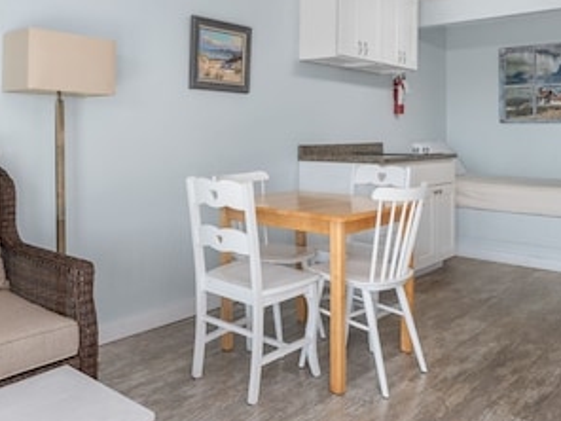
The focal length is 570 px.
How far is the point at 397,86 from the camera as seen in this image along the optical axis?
5.60 meters

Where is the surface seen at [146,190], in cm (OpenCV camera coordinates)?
(-77, -11, 316)

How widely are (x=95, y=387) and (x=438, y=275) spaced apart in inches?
150

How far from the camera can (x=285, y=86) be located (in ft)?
13.7

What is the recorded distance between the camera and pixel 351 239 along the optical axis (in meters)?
4.32

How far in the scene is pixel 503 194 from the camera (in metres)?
5.45

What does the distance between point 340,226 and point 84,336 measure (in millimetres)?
1196

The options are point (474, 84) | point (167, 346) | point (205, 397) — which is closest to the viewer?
point (205, 397)

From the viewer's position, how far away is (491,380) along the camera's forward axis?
9.52 feet

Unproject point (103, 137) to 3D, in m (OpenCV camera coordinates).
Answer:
(-0.94, -0.39, 2.88)

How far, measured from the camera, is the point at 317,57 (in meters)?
4.19

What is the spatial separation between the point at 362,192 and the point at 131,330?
6.15 feet

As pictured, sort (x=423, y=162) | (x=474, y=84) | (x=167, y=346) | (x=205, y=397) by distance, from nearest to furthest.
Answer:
(x=205, y=397), (x=167, y=346), (x=423, y=162), (x=474, y=84)

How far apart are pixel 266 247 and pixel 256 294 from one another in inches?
30.6

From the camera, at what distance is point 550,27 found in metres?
5.91

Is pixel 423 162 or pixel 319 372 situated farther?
pixel 423 162

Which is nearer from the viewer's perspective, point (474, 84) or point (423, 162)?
point (423, 162)

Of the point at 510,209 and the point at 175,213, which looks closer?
the point at 175,213

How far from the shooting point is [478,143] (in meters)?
6.54

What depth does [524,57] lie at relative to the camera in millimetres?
6158

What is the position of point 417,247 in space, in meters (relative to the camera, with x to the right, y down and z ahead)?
(0.98, 0.25, 4.55)

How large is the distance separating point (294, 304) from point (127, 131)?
159cm

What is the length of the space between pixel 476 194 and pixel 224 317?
3.46 m
